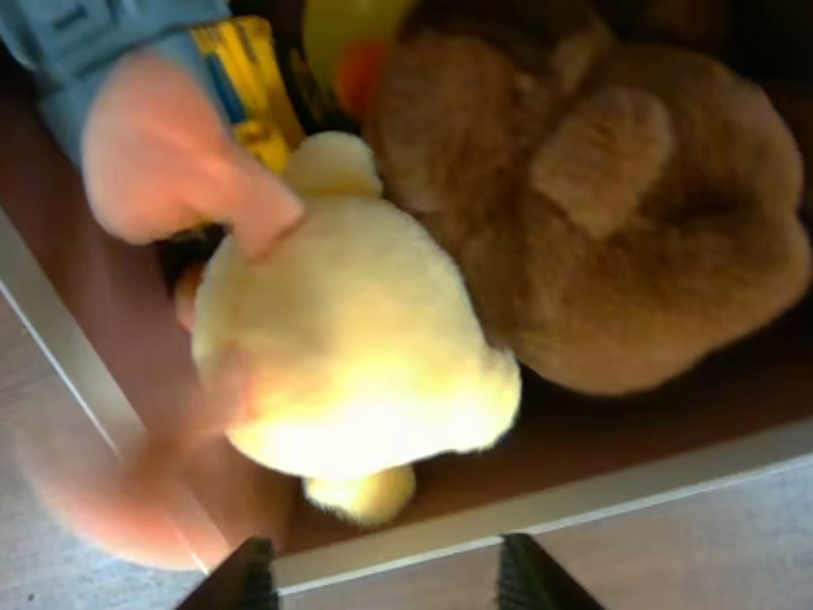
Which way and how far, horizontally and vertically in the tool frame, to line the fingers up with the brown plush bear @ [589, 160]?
The gripper should go 3.9 cm right and 5.2 cm up.
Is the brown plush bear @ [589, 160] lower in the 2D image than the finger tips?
No.
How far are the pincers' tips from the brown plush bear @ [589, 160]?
8.4 cm, roughly.
